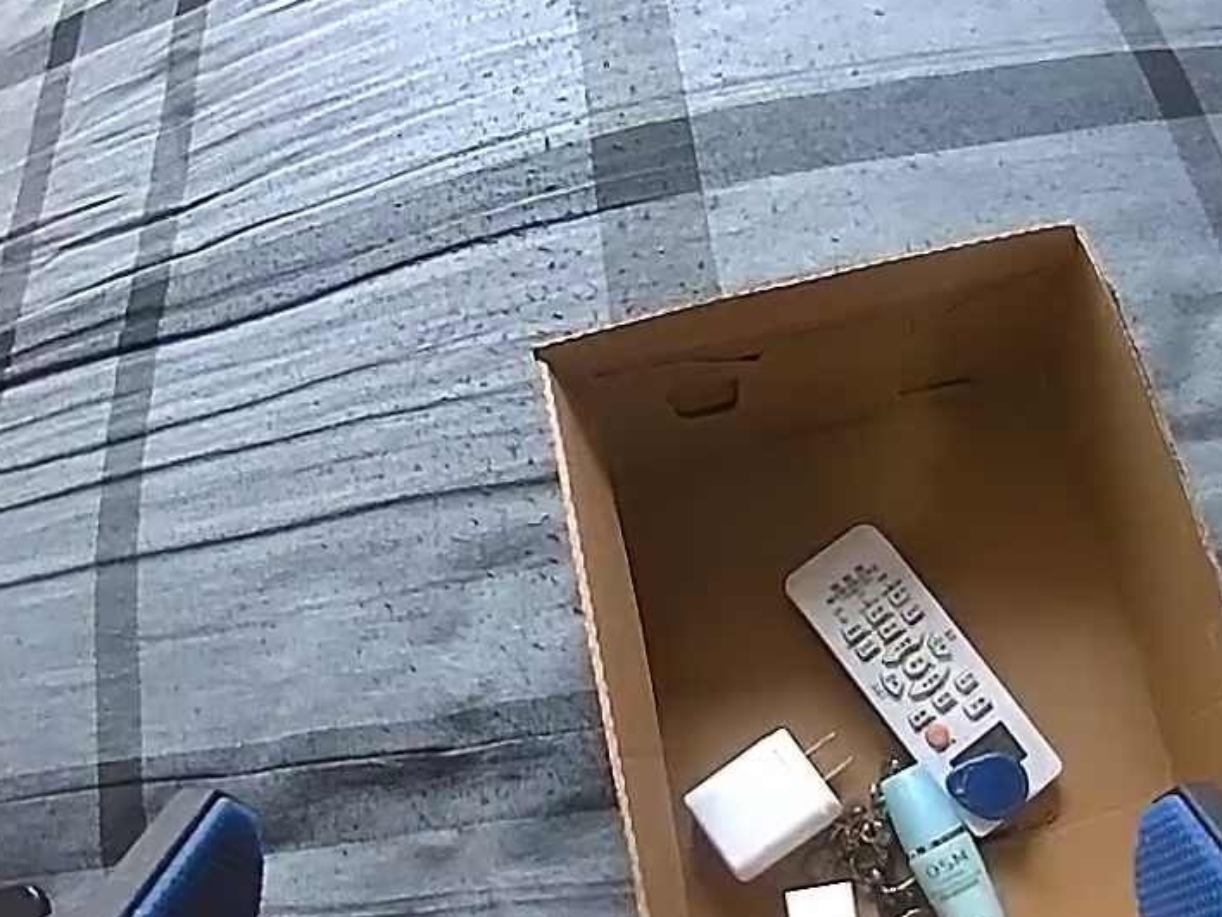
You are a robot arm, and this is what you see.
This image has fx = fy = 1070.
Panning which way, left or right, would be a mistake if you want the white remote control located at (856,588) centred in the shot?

left

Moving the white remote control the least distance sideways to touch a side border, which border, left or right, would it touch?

right

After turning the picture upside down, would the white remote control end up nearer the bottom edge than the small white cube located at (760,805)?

yes

